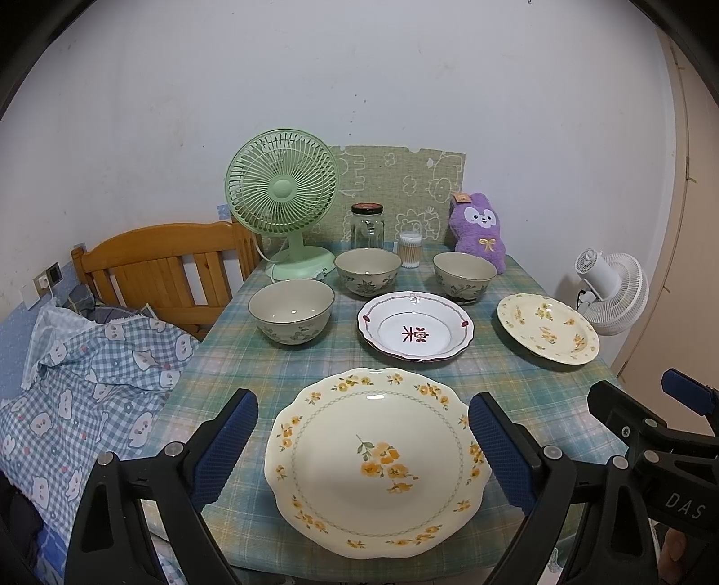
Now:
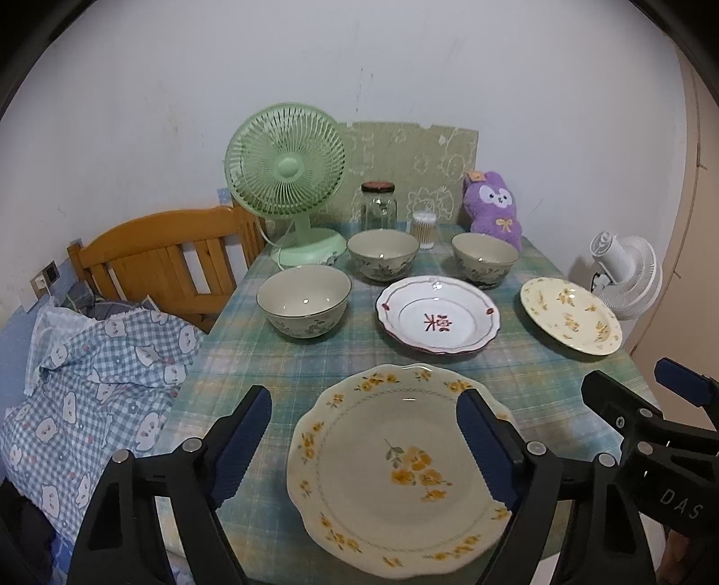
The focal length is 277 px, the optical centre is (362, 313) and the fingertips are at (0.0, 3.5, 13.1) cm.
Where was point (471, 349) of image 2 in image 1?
[443, 357]
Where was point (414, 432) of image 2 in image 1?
[385, 429]
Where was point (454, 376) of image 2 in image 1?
[424, 380]
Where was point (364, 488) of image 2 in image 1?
[335, 477]
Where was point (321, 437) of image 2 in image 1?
[298, 430]
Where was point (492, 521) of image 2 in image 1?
[454, 513]
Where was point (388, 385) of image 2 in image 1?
[362, 386]
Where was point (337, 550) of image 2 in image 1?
[305, 529]
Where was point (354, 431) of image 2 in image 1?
[329, 426]
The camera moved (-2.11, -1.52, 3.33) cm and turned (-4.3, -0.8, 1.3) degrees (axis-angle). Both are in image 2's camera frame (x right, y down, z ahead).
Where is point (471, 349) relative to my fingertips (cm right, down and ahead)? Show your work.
In image 1: (443, 357)
Lens distortion: too large to triangulate
Depth by eye ≈ 30.7 cm
Right of the camera ≈ 12.9 cm
Down from the camera ≈ 4.3 cm
Offset = (right, down, depth) - fingertips = (12.9, 4.3, 30.7) - (0.0, 3.5, 13.1) = (12.9, 0.8, 17.6) cm
Between the fingers? no
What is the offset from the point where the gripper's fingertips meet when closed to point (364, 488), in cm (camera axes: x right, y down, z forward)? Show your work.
In image 1: (335, 477)
Lens distortion: too large to triangulate
Depth by eye ≈ 21.1 cm
Right of the camera ≈ 0.2 cm
Down from the camera ≈ 15.5 cm
Offset = (right, down, depth) - fingertips = (0.2, 15.5, 21.1) - (0.0, 3.5, 13.1) = (0.2, 12.0, 8.0) cm
Between the fingers? no
